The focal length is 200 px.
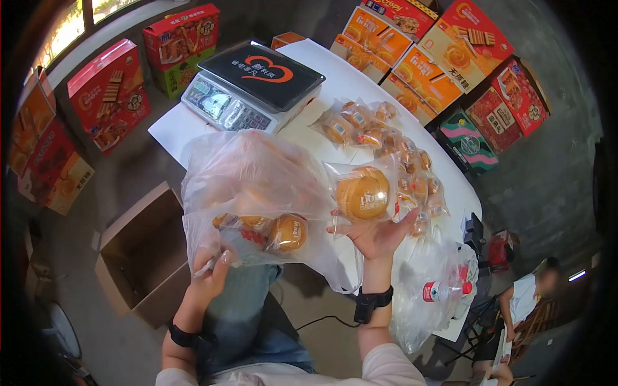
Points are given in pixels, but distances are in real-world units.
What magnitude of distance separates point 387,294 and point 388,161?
16.30 inches

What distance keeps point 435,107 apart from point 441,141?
244 millimetres

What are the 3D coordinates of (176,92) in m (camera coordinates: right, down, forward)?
(-0.865, -0.631, 0.974)

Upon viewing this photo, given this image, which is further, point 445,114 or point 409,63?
point 445,114

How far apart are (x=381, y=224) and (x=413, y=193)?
0.365 metres

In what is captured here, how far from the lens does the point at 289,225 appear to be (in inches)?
16.17

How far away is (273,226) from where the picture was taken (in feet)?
1.347

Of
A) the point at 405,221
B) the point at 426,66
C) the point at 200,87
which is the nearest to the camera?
the point at 405,221

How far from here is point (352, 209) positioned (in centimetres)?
25.0

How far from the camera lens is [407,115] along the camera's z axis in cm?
89.8

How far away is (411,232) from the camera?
55.8cm

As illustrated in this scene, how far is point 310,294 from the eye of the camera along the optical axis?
0.799 m

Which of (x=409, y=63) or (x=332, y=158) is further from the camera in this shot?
(x=409, y=63)

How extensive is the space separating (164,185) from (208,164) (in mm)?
457

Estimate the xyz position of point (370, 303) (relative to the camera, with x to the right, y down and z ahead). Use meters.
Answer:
(0.113, 0.208, 0.300)

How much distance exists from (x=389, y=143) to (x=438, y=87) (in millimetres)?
665

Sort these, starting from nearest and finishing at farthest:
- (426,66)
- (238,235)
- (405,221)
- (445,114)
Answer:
(405,221) < (238,235) < (426,66) < (445,114)

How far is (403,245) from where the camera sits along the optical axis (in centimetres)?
53.8

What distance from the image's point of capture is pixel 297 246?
0.399 metres

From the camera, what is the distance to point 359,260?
359 millimetres

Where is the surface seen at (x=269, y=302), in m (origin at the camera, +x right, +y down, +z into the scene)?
(-0.086, 0.257, 0.387)

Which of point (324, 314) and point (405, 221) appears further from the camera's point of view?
point (324, 314)

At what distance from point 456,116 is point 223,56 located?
1270 mm
